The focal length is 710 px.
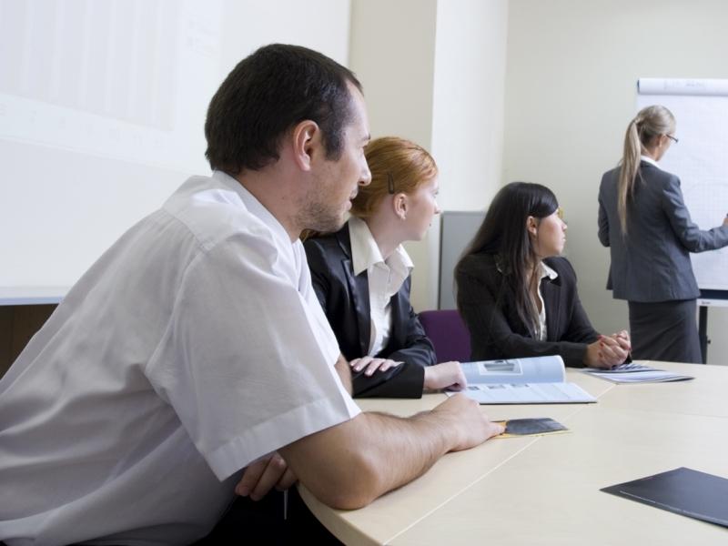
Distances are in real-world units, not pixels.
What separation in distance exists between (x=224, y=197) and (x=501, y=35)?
411 centimetres

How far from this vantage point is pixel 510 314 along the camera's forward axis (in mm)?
2176

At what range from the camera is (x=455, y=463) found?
98 centimetres

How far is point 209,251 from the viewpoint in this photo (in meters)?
0.83

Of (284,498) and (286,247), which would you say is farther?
(284,498)

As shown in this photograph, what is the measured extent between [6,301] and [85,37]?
838mm

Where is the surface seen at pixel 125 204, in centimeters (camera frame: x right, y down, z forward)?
(-73, -21, 218)

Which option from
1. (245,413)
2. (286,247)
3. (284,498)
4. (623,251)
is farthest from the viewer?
(623,251)

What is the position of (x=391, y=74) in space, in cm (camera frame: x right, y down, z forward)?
(13, -96, 346)

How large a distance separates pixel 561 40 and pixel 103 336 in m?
4.40

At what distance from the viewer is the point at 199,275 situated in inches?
32.1

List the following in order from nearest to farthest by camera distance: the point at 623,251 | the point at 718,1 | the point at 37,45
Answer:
1. the point at 37,45
2. the point at 623,251
3. the point at 718,1

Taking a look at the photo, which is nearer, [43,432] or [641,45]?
[43,432]

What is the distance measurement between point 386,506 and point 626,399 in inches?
34.7

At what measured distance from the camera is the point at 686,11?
173 inches

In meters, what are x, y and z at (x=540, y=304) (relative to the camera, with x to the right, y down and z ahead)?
(0.55, 0.10, 2.24)

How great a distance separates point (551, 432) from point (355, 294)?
0.74 meters

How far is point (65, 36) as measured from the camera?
6.37 ft

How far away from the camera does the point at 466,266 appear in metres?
2.22

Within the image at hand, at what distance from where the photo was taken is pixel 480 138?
430cm

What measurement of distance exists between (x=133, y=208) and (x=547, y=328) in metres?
1.35

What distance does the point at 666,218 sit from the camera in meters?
3.21

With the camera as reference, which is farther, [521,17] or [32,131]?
[521,17]
